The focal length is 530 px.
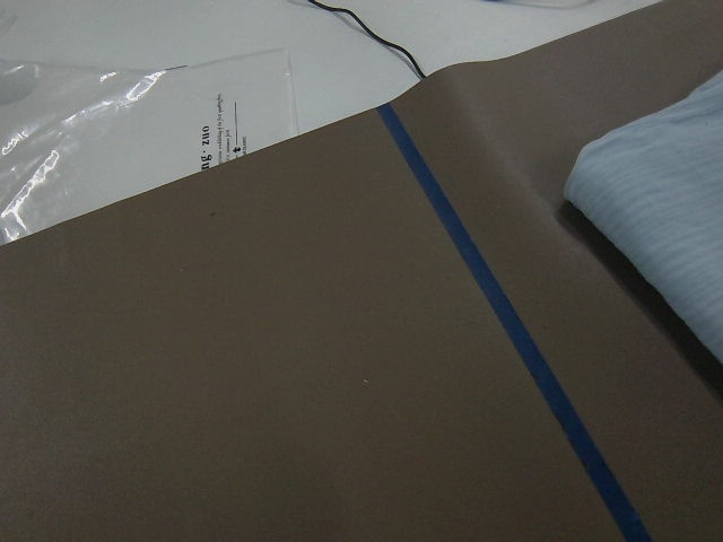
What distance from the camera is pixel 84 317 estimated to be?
0.315 m

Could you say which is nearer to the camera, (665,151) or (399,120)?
(665,151)

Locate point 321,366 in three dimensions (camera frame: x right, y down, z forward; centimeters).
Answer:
(-2.2, 5.0, 28.3)

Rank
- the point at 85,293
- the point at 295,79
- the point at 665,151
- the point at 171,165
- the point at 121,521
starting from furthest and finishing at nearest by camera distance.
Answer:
1. the point at 295,79
2. the point at 171,165
3. the point at 85,293
4. the point at 665,151
5. the point at 121,521

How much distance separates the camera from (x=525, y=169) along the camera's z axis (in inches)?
12.92

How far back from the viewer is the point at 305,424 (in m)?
0.269

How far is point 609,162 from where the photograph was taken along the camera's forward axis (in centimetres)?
28.6

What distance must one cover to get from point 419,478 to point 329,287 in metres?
0.115

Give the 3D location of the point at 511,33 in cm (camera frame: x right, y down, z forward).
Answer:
(15.4, -24.9, 54.1)

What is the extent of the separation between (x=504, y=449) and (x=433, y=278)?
0.099m

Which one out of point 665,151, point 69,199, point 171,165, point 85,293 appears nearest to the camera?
point 665,151

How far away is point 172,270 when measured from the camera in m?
0.324

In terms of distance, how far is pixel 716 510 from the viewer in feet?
0.748

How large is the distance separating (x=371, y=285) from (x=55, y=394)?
18.7cm

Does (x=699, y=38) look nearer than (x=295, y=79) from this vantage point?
Yes

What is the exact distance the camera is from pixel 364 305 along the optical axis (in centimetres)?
29.6

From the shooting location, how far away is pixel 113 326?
0.310 metres

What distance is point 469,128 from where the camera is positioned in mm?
346

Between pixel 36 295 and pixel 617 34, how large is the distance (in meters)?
0.430

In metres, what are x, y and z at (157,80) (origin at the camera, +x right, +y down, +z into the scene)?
(-0.221, -0.209, 0.567)

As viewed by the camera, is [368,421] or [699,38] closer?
[368,421]

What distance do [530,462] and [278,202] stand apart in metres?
0.210

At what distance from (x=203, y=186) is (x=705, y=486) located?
32.4 cm
